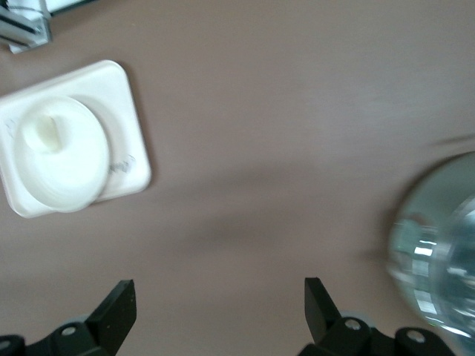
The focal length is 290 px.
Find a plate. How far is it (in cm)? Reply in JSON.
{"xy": [71, 173], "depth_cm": 51.5}
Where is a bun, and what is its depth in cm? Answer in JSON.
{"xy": [45, 130], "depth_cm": 49.2}
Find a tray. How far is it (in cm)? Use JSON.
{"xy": [122, 97], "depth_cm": 47.5}
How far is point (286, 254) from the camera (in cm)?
44.5
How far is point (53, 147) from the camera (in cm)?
50.1
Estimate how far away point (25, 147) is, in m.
0.54
